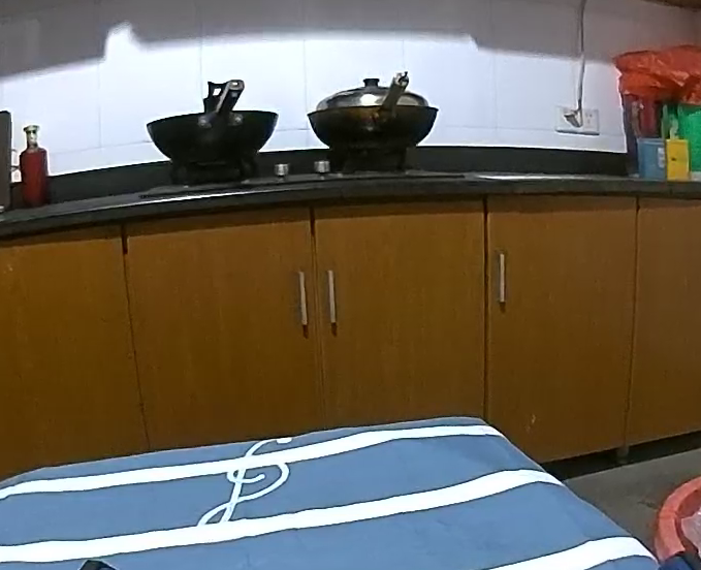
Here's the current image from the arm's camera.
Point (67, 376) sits 4.0 ft from the camera.
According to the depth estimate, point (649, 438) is 5.1 ft from the camera.
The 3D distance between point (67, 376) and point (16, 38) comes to 3.5 ft.
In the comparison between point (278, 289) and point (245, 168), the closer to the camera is point (278, 289).
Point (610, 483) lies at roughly 4.8 ft from the camera.
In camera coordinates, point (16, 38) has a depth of 5.2 ft.
